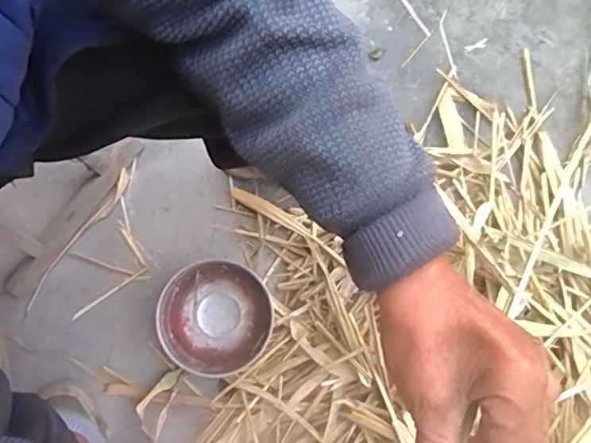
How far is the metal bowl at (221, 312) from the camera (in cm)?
77.8
